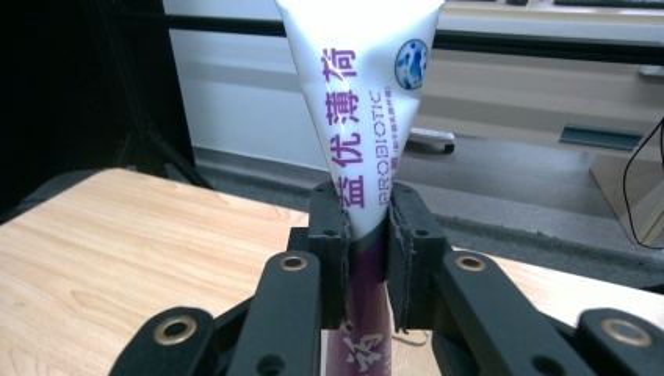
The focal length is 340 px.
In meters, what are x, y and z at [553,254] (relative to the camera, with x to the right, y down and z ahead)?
(0.807, 0.243, 1.227)

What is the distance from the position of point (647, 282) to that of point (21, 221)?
1608mm

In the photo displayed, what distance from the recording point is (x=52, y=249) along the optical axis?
1.156 feet

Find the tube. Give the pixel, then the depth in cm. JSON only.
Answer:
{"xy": [368, 118], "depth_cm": 8.3}

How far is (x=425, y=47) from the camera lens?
8.5 cm

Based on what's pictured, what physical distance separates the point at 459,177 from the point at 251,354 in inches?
67.95

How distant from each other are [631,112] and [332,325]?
4.554 ft

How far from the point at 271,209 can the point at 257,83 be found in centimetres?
113.9

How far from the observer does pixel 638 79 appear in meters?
1.016

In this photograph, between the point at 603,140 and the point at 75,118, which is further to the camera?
the point at 75,118

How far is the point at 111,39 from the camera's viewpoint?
1104mm

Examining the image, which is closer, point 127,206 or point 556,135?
point 127,206

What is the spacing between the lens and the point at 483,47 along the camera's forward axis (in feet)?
2.690

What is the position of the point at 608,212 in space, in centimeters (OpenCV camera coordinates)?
(117.7, 10.4, 143.3)

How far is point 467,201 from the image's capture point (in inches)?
58.69

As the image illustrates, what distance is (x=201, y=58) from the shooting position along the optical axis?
1448 mm

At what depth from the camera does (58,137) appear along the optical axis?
124.9cm

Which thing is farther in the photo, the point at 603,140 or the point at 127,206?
the point at 603,140
